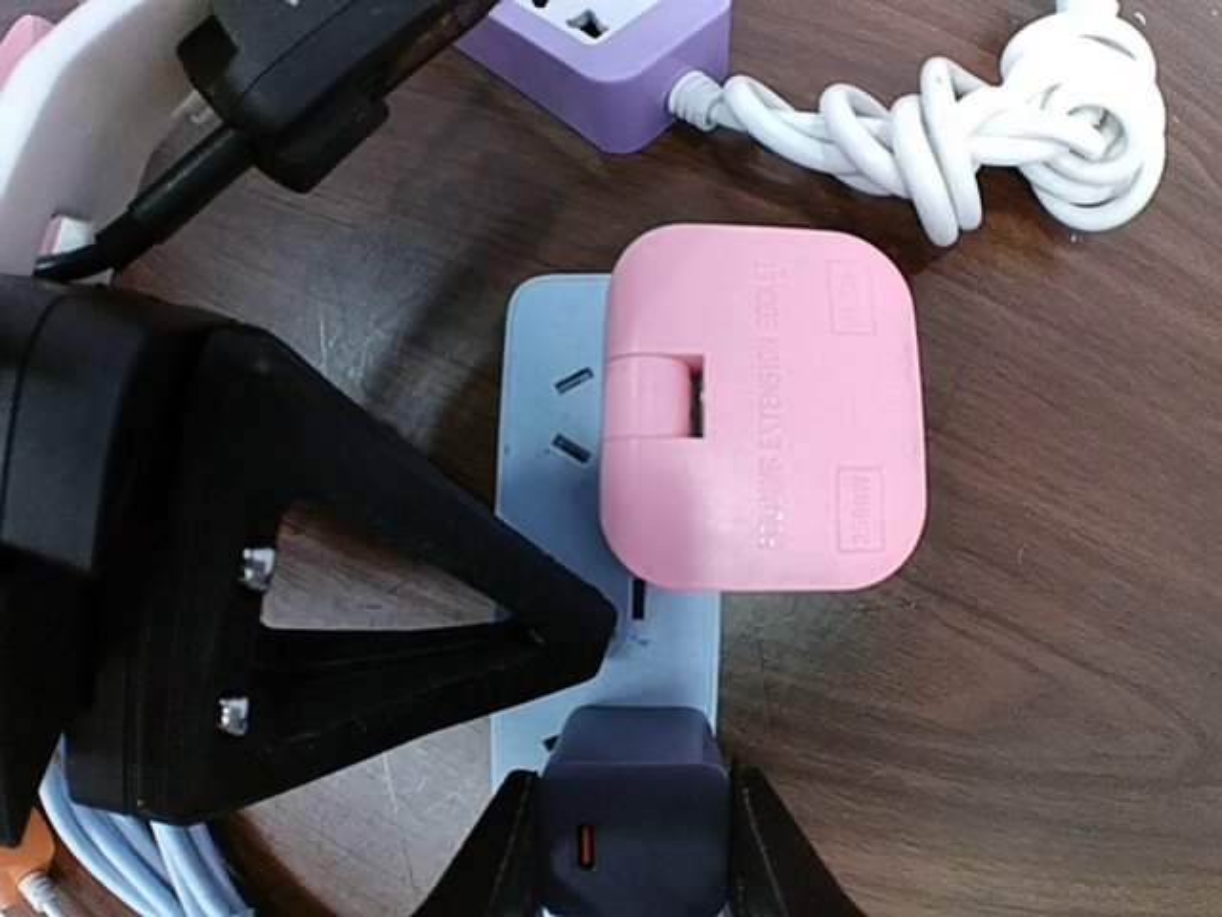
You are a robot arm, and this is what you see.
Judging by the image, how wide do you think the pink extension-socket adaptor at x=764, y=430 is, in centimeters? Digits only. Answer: 5.6
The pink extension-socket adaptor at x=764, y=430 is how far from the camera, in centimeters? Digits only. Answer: 10.6
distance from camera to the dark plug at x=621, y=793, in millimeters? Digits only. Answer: 84
